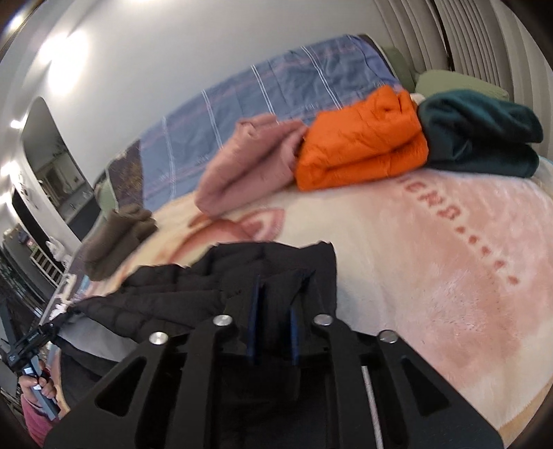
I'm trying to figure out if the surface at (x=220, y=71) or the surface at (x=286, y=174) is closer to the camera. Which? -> That would be the surface at (x=286, y=174).
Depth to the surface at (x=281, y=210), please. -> The camera is 13.5 inches from the surface at (x=281, y=210).
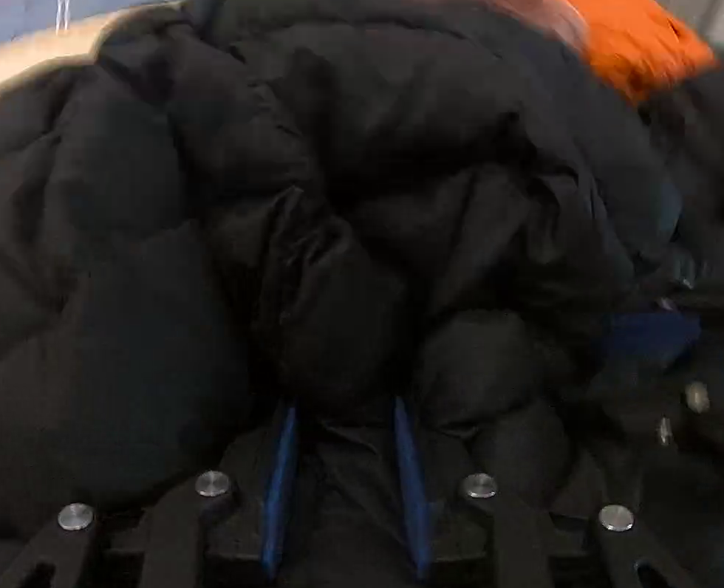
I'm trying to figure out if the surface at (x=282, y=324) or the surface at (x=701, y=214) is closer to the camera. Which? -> That would be the surface at (x=282, y=324).
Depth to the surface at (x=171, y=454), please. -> The camera is 3.2 inches from the surface at (x=171, y=454).
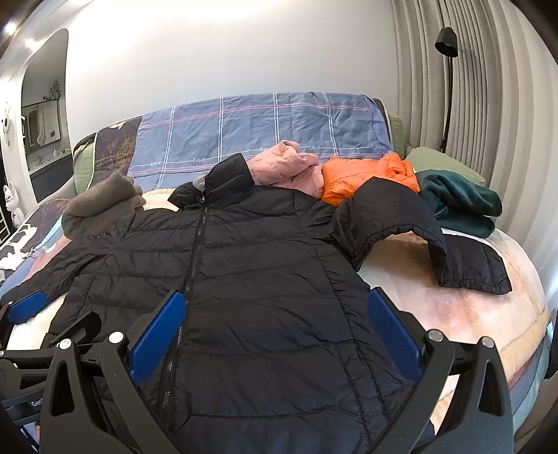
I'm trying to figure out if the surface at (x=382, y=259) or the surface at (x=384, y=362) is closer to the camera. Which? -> That would be the surface at (x=384, y=362).
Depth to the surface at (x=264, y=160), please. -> The camera is 18.8 inches from the surface at (x=264, y=160).
